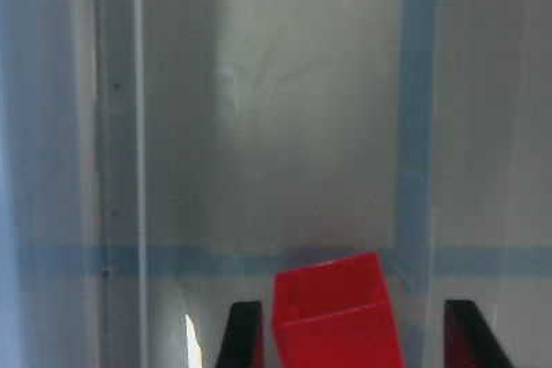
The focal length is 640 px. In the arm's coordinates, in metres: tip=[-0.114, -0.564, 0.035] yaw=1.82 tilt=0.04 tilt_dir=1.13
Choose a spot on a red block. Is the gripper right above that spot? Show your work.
Red block: at (341, 345)
Going straight down, the gripper lands at: (351, 331)
Gap right in the picture ≈ -0.003 m
Gap up in the picture ≈ -0.003 m
Picture right, in the arm's axes = (cos(yaw), sin(yaw)) = (cos(1.82), sin(1.82)) = (-0.247, 0.969)
Picture up, in the arm's axes = (-sin(yaw), cos(yaw)) = (-0.969, -0.247)
Move = gap right * picture right + gap up * picture up = -0.003 * (-0.247, 0.969) + (-0.003) * (-0.969, -0.247) = (0.004, -0.002) m
Goal = tip + move = (-0.114, -0.564) + (0.004, -0.002) = (-0.110, -0.566) m
Length of the move = sqrt(0.004^2 + (-0.002)^2) = 0.004 m
Lined up (within 0.02 m)? 0.004 < 0.02, so yes
